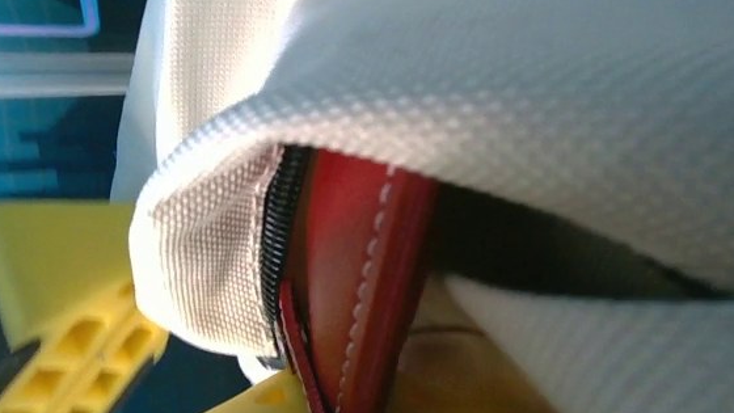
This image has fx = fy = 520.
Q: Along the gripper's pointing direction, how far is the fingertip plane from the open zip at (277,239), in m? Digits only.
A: 0.011
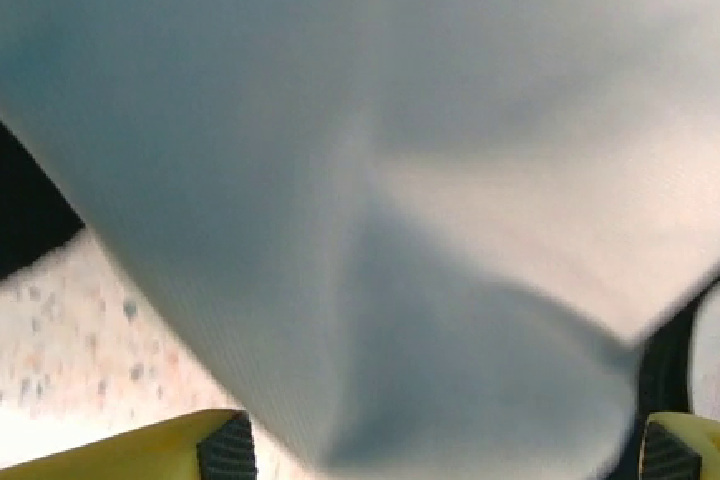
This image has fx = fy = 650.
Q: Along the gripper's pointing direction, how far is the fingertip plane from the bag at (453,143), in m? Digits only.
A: 0.050
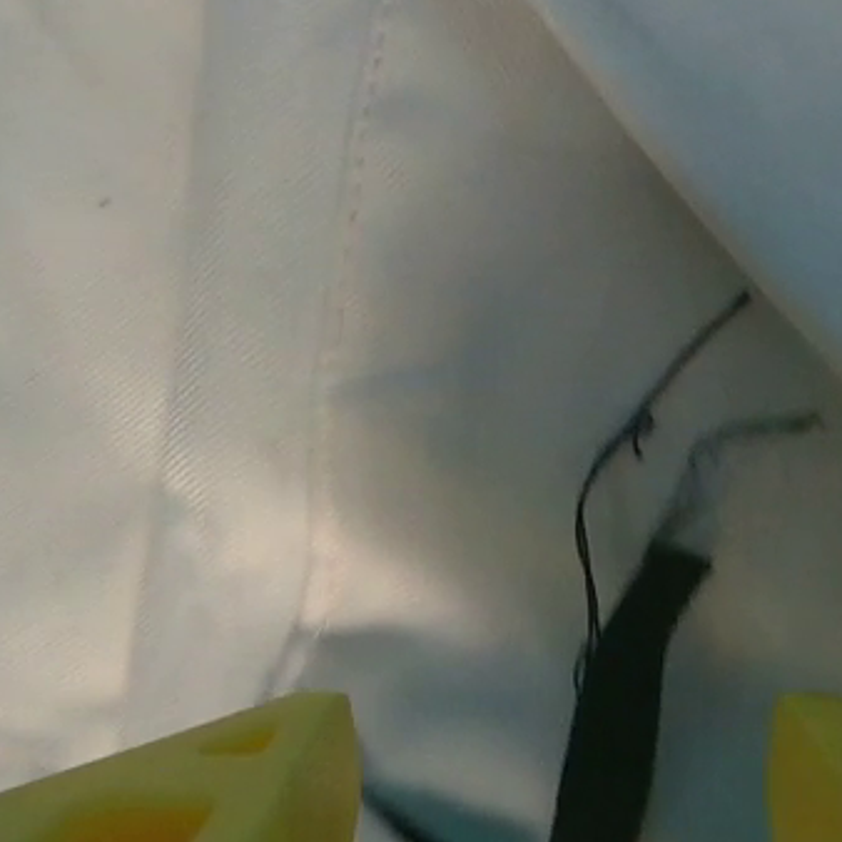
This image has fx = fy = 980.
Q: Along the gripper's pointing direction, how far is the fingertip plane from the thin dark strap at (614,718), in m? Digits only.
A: 0.034
